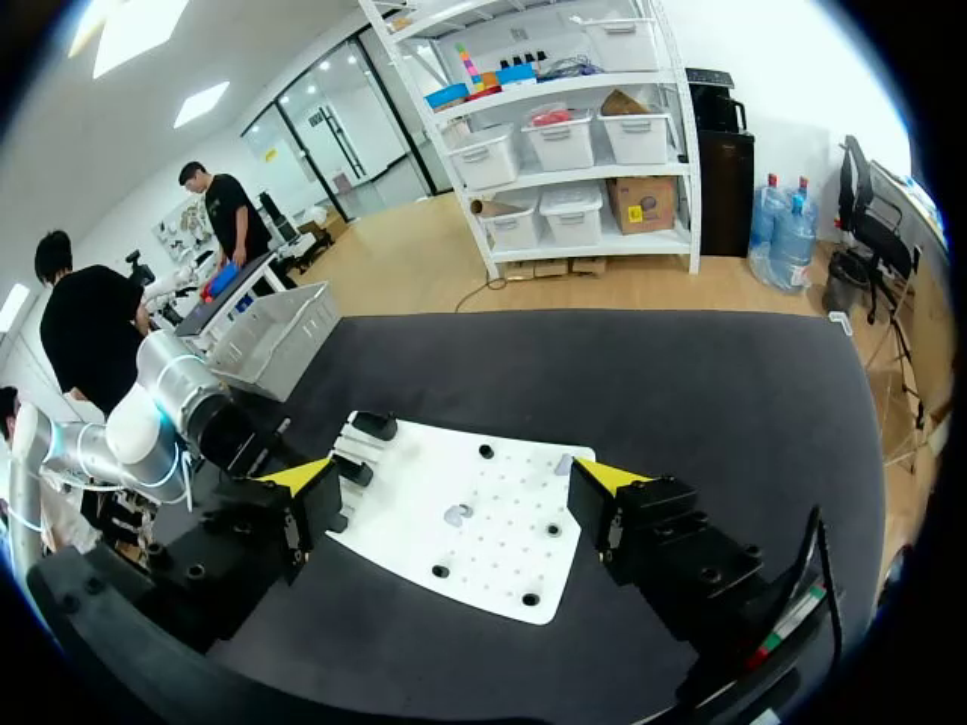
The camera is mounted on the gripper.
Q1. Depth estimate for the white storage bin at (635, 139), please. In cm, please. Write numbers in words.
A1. ninety-four centimetres

